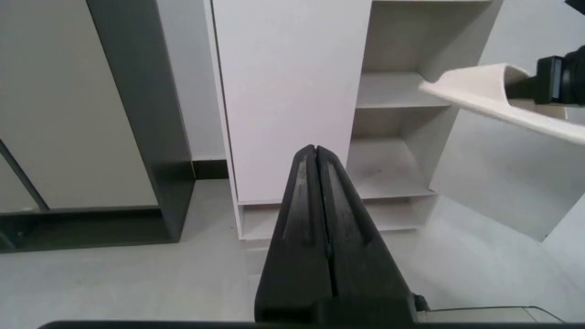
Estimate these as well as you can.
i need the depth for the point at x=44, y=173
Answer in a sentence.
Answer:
Seen from the camera, the point at x=44, y=173 lies at a depth of 0.582 metres.
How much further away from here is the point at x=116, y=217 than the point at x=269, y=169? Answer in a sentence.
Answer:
The distance from the camera to the point at x=116, y=217 minus the distance to the point at x=269, y=169 comes out to 0.118 metres.
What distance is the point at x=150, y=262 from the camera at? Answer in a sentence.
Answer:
As far as I can tell, the point at x=150, y=262 is 0.689 metres from the camera.
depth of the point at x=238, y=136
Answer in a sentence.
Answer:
Looking through the camera, the point at x=238, y=136 is about 0.561 metres away.
